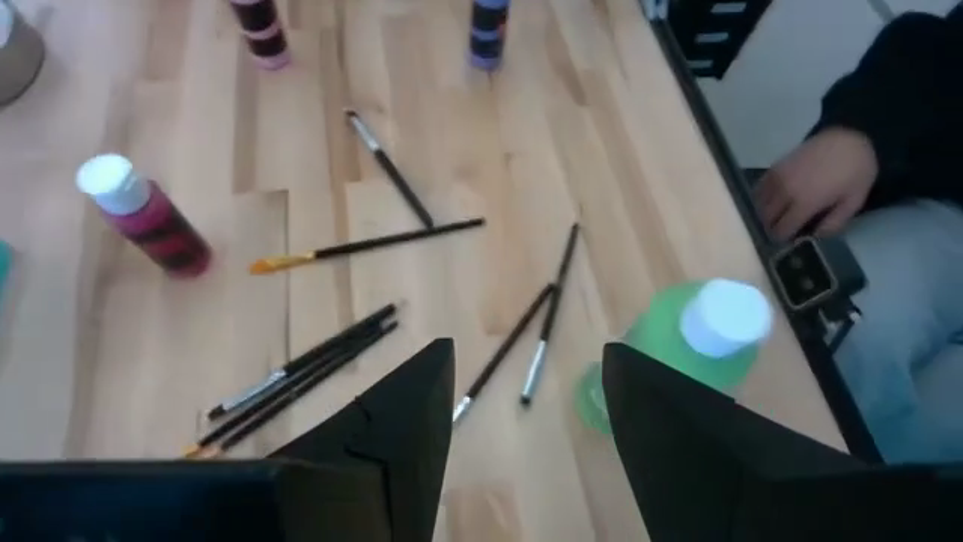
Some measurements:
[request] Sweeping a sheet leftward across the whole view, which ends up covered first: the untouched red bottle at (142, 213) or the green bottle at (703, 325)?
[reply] The green bottle.
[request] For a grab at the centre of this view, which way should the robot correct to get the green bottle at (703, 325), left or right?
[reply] Right.
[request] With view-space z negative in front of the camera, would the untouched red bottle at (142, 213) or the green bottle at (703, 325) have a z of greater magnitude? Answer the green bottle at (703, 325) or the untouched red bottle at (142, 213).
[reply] The untouched red bottle.
